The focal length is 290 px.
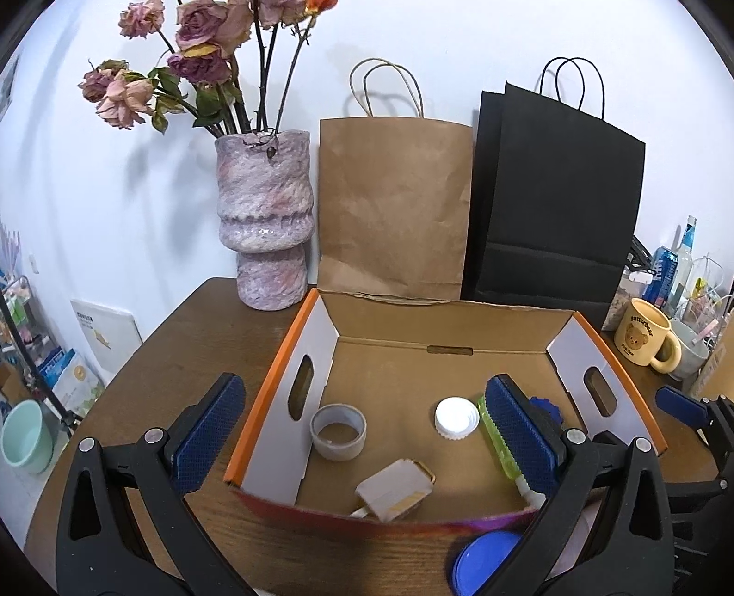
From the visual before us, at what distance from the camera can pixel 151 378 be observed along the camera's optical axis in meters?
0.246

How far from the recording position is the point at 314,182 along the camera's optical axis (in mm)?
377

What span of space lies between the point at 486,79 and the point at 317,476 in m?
0.507

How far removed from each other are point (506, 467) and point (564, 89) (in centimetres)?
52.1

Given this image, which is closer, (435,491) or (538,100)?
(435,491)

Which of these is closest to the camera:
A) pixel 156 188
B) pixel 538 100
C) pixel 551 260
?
pixel 538 100

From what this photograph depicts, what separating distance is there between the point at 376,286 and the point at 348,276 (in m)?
0.042

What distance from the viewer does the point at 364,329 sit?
0.326 meters

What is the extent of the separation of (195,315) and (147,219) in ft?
0.927

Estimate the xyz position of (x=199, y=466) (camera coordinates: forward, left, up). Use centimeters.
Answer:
(6.2, 4.9, -5.0)

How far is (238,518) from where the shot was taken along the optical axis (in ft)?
0.480

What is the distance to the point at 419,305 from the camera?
307 millimetres

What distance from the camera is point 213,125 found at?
263 mm

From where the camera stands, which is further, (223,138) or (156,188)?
(156,188)

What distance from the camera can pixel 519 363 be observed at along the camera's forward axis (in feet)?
1.017

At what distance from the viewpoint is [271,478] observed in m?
0.147

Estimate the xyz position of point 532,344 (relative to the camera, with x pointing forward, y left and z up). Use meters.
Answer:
(0.320, -0.213, -0.061)

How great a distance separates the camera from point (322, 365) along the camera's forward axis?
10.74 inches

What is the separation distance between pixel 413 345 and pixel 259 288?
213 mm

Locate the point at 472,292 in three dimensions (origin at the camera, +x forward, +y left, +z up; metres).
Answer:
(0.352, -0.137, 0.006)

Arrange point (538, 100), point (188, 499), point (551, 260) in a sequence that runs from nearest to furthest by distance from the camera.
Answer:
point (188, 499), point (538, 100), point (551, 260)

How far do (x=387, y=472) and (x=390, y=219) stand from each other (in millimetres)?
288
